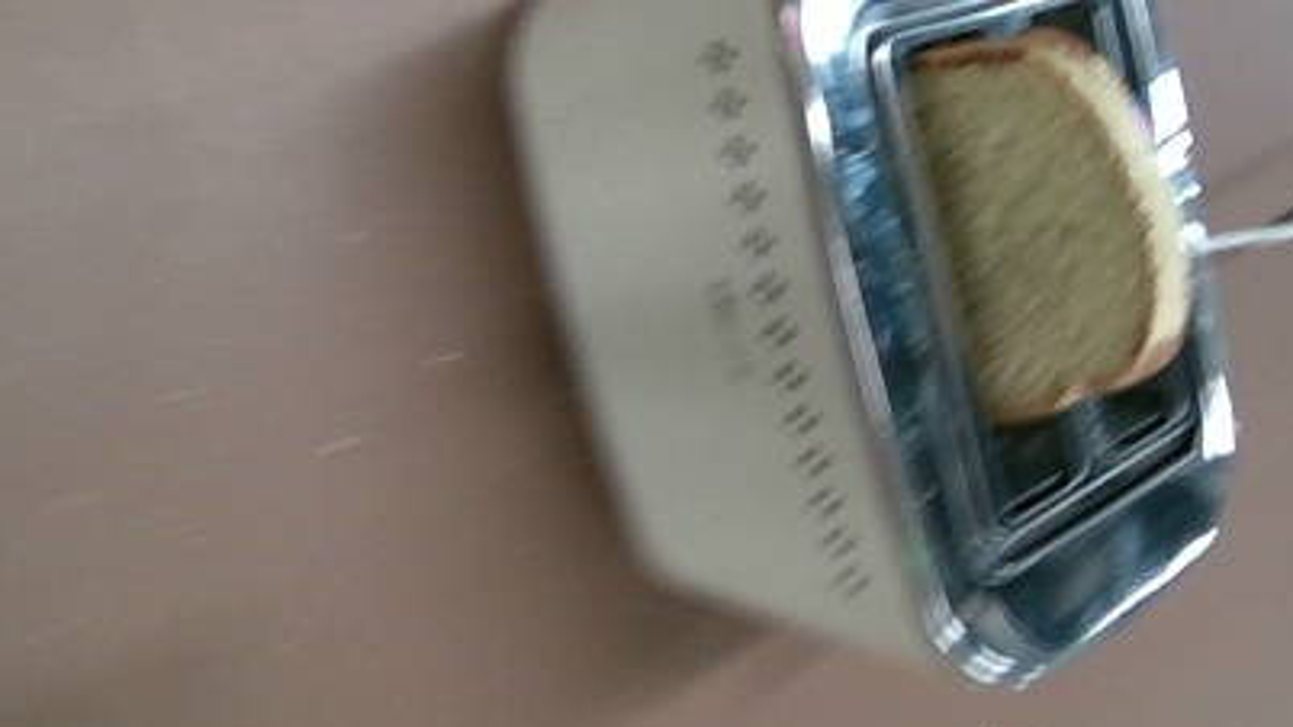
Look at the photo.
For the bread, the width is 2.4 in.
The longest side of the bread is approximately 3.8 in.
